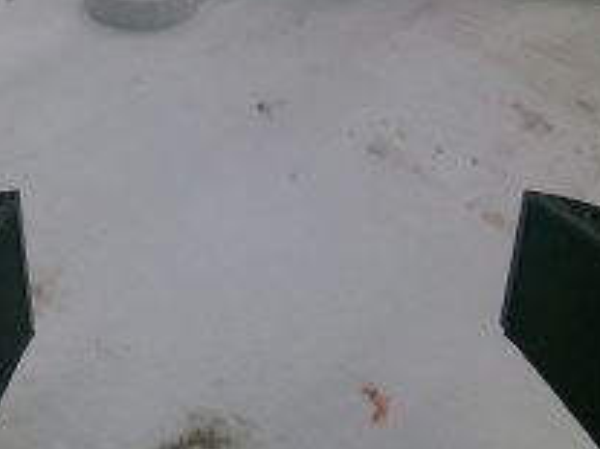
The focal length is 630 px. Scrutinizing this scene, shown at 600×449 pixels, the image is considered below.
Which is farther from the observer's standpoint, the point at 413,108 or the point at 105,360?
the point at 413,108

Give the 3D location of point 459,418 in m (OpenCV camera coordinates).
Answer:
(0.043, 0.054, 0.182)

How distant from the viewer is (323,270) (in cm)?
21.2

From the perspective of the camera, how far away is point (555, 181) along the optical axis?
26.1 cm

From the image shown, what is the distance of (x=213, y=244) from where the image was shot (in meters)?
0.21

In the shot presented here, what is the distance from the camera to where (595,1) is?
38.0cm

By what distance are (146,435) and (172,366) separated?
2.2 cm

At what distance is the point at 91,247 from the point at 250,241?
0.177ft

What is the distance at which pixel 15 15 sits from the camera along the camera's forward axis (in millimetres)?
299

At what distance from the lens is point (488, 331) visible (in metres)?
0.20

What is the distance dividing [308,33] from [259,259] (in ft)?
0.50

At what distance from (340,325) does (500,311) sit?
0.05 meters

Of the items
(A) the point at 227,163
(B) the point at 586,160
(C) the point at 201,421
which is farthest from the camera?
(B) the point at 586,160

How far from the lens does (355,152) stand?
25.8 centimetres

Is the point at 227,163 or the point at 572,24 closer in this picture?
the point at 227,163

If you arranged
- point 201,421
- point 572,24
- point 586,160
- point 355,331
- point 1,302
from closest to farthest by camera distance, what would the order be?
1. point 1,302
2. point 201,421
3. point 355,331
4. point 586,160
5. point 572,24

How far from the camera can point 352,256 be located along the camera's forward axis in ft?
0.72

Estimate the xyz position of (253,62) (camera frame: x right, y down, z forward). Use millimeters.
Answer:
(-22, -76, 294)

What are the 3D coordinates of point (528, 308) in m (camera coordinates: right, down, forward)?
(0.036, 0.013, 0.106)

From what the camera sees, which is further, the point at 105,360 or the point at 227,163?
the point at 227,163

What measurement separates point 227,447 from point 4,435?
0.06 meters

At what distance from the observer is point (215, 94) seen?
10.75 inches

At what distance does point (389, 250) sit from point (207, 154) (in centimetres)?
7.9
